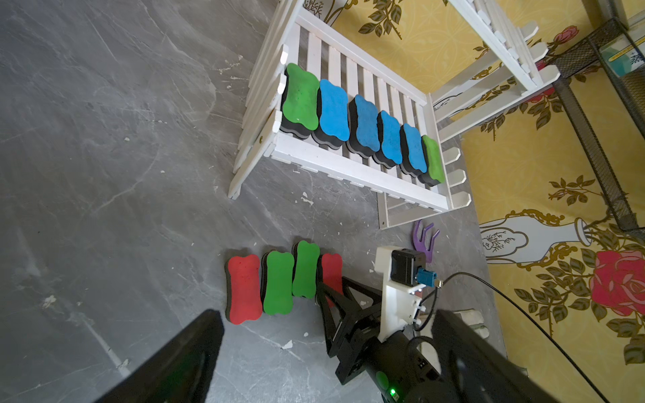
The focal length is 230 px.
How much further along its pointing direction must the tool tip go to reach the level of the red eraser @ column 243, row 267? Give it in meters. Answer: 0.14 m ahead.
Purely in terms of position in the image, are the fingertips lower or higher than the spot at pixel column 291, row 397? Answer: The fingertips are higher in the image.
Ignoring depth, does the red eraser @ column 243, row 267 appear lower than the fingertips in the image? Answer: No.
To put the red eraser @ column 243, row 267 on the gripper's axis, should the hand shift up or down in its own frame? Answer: Go down.
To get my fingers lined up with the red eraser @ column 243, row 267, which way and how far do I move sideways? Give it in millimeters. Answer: Close to 98 mm left.
